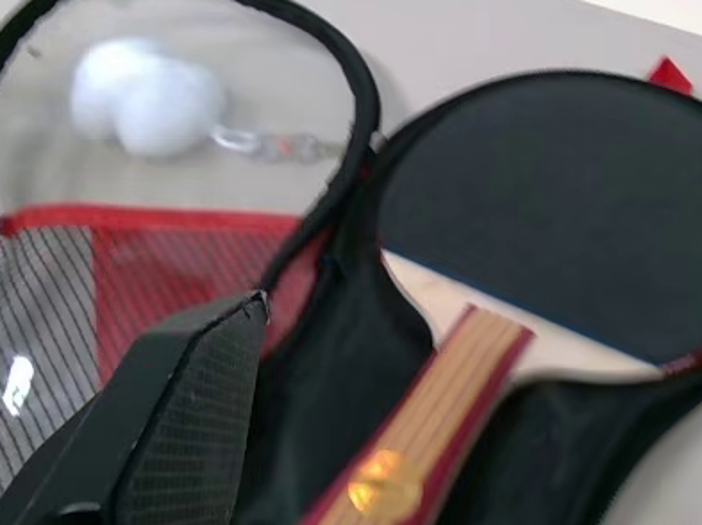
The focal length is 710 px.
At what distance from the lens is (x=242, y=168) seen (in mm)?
333

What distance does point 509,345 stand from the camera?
22.8 centimetres

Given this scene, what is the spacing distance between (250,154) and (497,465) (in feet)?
0.641

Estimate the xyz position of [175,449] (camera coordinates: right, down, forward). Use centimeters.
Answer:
(-1.8, 1.9, 7.3)

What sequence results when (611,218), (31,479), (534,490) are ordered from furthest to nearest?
1. (611,218)
2. (534,490)
3. (31,479)

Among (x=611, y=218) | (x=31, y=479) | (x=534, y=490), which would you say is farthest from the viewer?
(x=611, y=218)

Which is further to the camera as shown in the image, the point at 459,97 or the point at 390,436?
the point at 459,97

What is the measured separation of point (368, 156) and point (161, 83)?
113 mm

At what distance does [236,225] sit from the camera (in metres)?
0.288

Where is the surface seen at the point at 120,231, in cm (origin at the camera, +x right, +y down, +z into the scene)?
(-9.2, -1.3, 29.0)

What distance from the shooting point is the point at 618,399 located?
0.720 feet

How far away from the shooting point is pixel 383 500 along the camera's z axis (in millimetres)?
192

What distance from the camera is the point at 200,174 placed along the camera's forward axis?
1.091 ft

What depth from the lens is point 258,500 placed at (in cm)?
21.2

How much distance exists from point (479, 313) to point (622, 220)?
0.089m

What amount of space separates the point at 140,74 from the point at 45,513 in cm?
32.1

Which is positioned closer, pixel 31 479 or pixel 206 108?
pixel 31 479

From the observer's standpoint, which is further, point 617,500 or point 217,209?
point 217,209

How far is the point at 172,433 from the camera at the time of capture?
0.072 metres

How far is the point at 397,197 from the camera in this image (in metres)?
0.295

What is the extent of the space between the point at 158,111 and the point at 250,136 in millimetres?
45

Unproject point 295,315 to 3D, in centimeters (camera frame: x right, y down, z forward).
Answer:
(-1.9, 1.9, 25.5)

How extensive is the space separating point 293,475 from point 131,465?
0.158m
